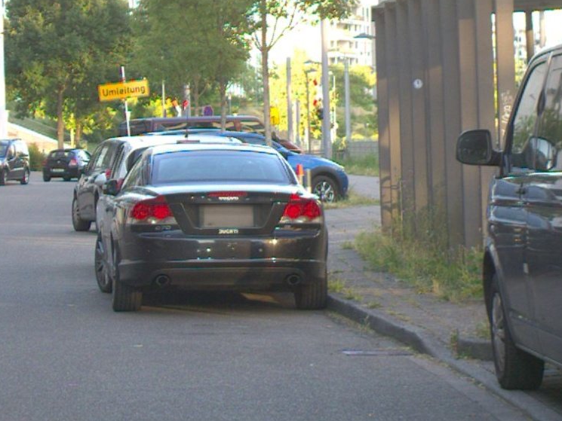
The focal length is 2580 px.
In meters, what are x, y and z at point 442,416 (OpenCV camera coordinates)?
(0.84, 1.07, 13.57)

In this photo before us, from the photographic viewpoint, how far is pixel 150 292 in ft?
70.4

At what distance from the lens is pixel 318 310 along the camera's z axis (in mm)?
21602

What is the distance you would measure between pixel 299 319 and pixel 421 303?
3.62 feet

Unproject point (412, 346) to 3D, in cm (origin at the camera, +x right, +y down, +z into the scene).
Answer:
(91, 94, 1810)

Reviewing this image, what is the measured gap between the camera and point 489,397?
14.5m

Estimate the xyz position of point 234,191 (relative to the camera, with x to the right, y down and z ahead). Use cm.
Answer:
(-38, -15, 2097)

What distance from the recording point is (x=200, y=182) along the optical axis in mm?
21157

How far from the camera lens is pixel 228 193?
68.3ft

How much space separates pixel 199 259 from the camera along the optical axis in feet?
68.0

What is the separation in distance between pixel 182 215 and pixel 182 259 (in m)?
0.35

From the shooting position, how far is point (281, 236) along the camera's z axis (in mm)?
20859

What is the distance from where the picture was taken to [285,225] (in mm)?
20835

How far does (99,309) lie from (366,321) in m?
2.82

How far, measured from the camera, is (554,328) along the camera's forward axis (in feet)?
42.6
